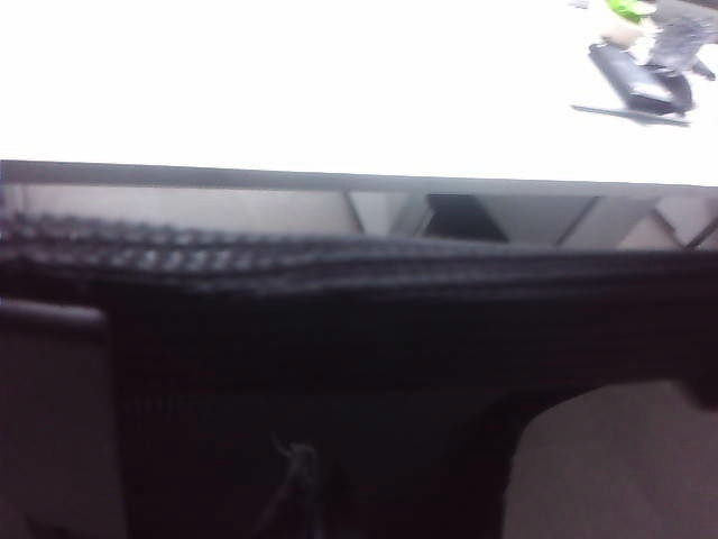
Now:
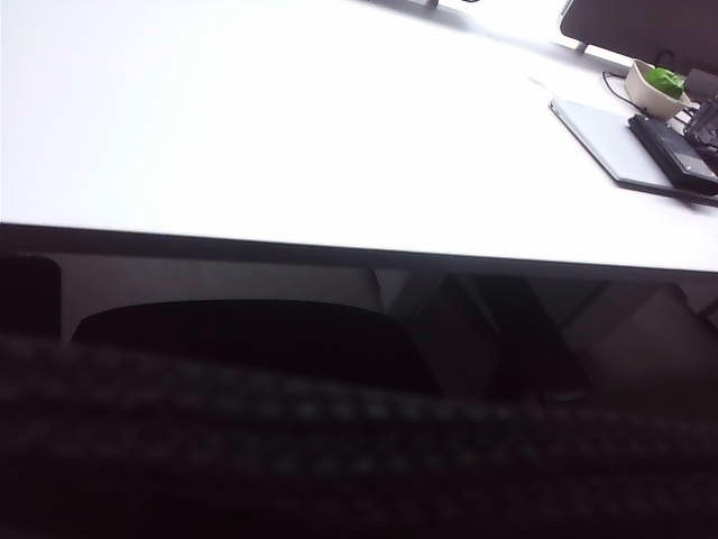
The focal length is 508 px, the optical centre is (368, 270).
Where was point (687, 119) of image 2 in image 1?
[651, 45]
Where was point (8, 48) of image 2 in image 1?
out of view
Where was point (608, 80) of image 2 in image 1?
[572, 11]
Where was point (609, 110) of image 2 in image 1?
[569, 40]
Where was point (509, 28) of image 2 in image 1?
out of view
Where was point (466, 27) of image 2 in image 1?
out of view
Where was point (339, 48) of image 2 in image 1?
out of view
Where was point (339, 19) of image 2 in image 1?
out of view
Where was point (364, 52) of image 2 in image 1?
out of view
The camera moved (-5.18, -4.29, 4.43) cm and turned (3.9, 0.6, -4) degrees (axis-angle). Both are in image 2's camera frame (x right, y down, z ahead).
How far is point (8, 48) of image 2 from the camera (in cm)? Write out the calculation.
Match in image 1: out of view, so can't triangulate
Depth ≈ 44.4 cm
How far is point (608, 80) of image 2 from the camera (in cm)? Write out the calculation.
Match in image 1: (572, 11)
Lens distortion: small
With the camera's turn undone = (572, 11) rotated by (-3.9, -0.6, 4) degrees = (576, 68)
Shift in x = 576 − 608 = -32 px
Pixels from centre = 576 − 368 = 208 px
Depth = (focal length × move right − pixels from centre × move ahead) ÷ shift = (508 × (-5.18) − 208 × 4.43) ÷ (-32) = (-2631.44 − 921.44) ÷ (-32) = -3552.88 ÷ (-32) = 111.0 cm
